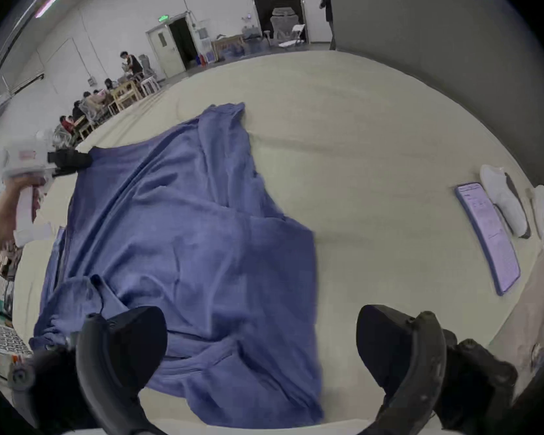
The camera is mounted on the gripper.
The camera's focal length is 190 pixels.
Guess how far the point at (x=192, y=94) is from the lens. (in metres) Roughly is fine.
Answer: About 0.54 m.
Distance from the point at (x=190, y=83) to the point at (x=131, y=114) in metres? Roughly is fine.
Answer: About 0.34 m.
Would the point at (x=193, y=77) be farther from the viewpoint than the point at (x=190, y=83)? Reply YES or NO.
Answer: YES.
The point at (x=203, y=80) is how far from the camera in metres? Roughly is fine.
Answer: About 0.67 m.
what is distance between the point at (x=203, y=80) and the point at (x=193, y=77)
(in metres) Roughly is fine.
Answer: About 0.26 m.
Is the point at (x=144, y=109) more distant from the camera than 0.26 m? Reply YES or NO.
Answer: YES.
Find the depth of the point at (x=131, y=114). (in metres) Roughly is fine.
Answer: About 0.66 m.
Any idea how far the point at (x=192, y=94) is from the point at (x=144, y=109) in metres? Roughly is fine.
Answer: About 0.32 m.
